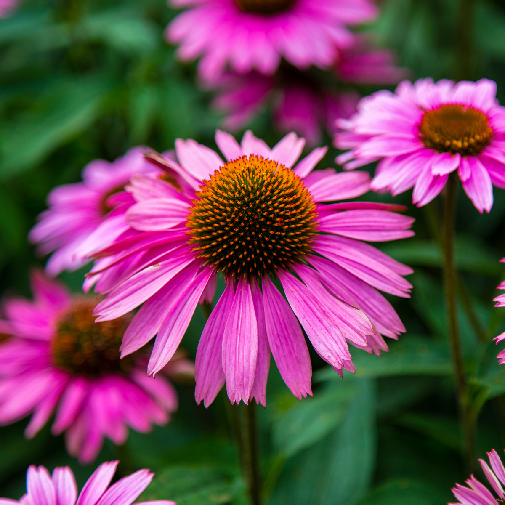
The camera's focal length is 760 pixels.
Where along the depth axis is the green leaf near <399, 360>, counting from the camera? Approx. 25.2 cm
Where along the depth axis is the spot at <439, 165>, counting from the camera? Approx. 21.9 cm
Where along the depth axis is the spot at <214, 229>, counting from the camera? Approx. 22.4 cm
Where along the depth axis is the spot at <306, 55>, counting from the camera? Approx. 33.5 cm
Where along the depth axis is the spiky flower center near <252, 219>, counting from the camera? Approx. 22.4 cm
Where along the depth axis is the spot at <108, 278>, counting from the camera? Approx. 22.6 cm
